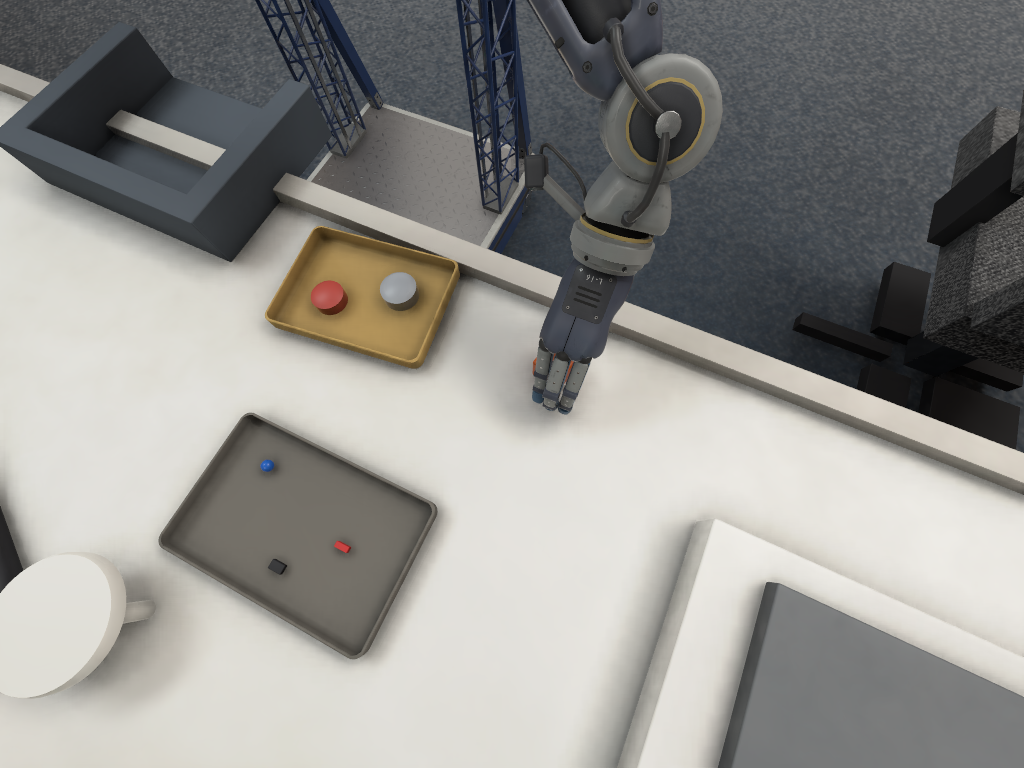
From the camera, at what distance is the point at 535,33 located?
1790mm

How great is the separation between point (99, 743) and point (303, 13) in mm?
1410

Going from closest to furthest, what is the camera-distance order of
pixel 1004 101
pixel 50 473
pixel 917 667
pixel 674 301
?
pixel 917 667
pixel 50 473
pixel 674 301
pixel 1004 101

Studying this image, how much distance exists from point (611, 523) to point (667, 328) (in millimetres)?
204

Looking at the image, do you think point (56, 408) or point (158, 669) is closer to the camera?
point (158, 669)

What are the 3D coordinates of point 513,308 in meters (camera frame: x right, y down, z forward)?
(0.002, -0.084, 0.501)

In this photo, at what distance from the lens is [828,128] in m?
1.575

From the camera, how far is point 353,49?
1.227m

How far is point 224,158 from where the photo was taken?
49.7 cm

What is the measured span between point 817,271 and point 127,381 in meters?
1.655

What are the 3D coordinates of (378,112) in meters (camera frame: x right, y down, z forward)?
(-0.420, -0.854, 1.414)

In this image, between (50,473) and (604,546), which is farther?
(50,473)

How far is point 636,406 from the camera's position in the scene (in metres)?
0.457

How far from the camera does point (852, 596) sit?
35.2 cm

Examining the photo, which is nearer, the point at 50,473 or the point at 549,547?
the point at 549,547

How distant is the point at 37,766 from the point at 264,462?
0.943ft

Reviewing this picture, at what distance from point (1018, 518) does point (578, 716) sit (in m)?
0.437

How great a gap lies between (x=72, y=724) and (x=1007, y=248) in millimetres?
1354

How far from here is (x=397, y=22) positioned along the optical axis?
6.028ft

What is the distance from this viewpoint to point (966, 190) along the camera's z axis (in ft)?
2.588

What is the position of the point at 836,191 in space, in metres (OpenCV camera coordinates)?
(1.068, -0.634, 1.480)

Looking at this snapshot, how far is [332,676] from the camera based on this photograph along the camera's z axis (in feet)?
1.256

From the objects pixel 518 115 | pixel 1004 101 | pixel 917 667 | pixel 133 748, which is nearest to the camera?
pixel 917 667
